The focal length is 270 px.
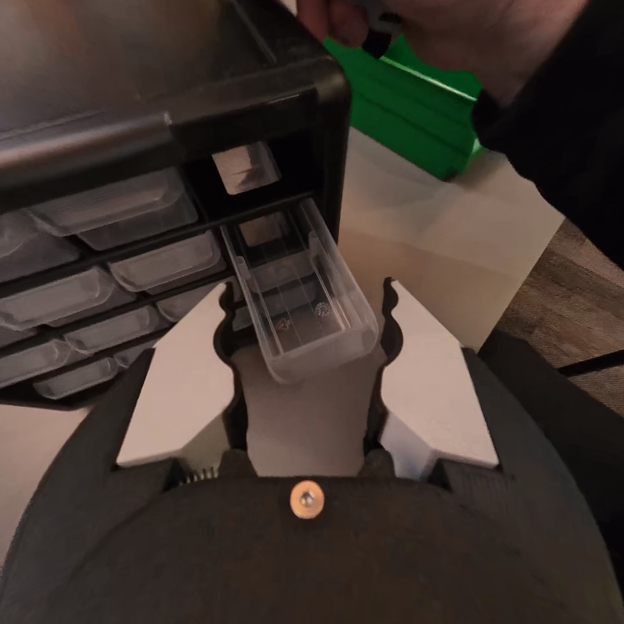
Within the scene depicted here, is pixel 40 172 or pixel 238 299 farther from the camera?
pixel 238 299

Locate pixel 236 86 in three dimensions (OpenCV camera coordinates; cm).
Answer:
(-2.6, -7.9, 9.4)

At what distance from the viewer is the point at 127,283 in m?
0.148

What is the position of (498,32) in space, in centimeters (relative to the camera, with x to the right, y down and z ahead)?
(7.9, -12.0, 11.7)

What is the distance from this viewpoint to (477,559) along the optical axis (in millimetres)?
43

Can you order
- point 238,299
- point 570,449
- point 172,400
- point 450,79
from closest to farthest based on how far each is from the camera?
point 172,400, point 238,299, point 570,449, point 450,79

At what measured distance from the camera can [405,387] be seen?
0.249 feet

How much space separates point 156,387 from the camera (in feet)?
0.247

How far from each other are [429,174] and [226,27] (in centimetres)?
33.6

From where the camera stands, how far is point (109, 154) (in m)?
0.090

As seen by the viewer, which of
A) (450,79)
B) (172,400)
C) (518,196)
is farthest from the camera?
(450,79)

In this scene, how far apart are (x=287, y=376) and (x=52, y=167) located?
11.6cm

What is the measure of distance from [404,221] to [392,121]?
14.1 cm

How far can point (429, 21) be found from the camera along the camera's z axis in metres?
0.121

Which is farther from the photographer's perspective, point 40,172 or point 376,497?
point 40,172

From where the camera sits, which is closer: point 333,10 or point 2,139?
point 2,139

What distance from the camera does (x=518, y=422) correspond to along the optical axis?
0.067 metres

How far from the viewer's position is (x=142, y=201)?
4.24 inches

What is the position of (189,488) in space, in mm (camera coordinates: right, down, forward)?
(-23, 33, 51)

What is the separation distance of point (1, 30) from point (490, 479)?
0.782 ft

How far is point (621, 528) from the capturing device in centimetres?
21.2

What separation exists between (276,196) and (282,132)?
47mm

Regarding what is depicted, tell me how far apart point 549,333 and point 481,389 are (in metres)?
1.196
